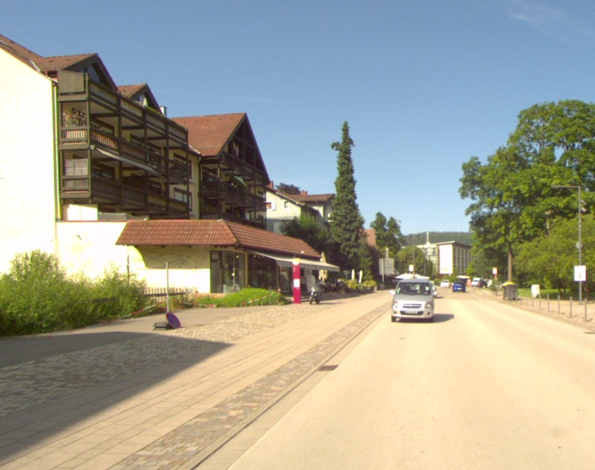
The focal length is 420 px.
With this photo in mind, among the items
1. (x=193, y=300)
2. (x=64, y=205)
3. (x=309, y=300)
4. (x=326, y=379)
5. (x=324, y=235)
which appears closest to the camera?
(x=326, y=379)

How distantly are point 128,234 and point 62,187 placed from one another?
4969mm

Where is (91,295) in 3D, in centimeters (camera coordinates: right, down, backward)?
(-762, 251, -1927)

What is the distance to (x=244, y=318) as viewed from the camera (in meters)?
17.7

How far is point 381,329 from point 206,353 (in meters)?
6.13

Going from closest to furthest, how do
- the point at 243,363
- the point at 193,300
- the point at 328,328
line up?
the point at 243,363, the point at 328,328, the point at 193,300

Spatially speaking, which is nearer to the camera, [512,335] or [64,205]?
[512,335]

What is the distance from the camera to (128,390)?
743cm

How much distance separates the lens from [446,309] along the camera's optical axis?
21.5 m

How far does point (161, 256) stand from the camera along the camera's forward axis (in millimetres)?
27018

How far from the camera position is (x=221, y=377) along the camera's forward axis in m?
8.09

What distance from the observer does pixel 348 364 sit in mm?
8867

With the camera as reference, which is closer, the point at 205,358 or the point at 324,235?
the point at 205,358

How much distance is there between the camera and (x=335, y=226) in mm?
56300

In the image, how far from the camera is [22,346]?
42.2 ft

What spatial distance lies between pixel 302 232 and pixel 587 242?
1396 inches

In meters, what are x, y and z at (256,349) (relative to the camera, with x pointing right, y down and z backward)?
(-0.90, 2.84, -10.90)

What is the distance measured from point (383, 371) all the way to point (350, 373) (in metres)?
0.63

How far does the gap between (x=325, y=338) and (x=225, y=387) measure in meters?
5.39

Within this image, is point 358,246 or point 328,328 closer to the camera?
point 328,328

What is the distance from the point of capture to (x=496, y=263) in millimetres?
59944

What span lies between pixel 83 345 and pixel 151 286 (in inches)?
584

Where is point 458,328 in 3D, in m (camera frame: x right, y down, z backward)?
(5.42, 3.09, -13.31)
